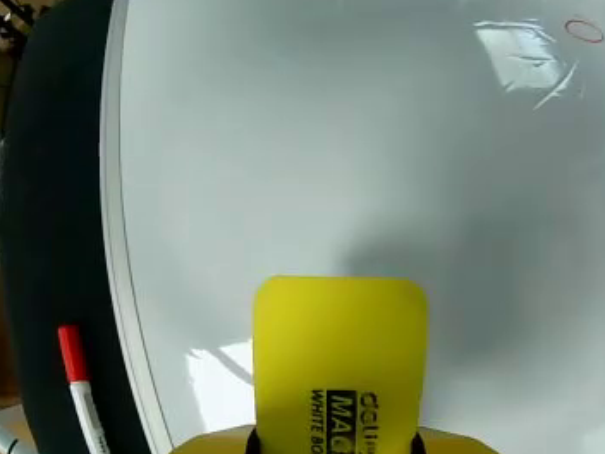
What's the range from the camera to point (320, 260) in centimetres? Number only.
18.8
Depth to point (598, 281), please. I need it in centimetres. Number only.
16.5
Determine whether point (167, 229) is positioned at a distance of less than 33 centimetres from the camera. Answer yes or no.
Yes.
